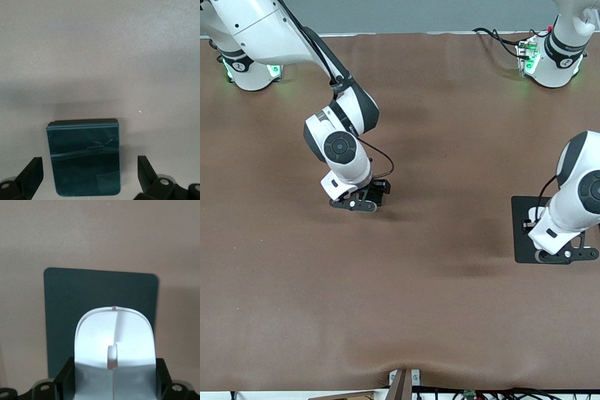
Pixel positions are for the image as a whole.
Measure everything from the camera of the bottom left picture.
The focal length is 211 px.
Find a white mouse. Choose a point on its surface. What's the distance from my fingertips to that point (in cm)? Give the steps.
Where the fingertips would meet: at (116, 375), depth ~ 16.4 cm
White mouse: at (114, 347), depth ~ 13.3 cm
Forward = object depth - fingertip depth = 13.3 - 16.4 = -3.1 cm
Right of the fingertips ~ 0.1 cm
Down from the fingertips ~ -3.0 cm
Distance = sqrt(forward**2 + right**2 + down**2) = sqrt((-3.1)**2 + 0.1**2 + (-3.0)**2) = 4.3 cm
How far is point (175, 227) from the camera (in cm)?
26.8
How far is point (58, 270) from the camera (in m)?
0.295
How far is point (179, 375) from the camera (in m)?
0.312
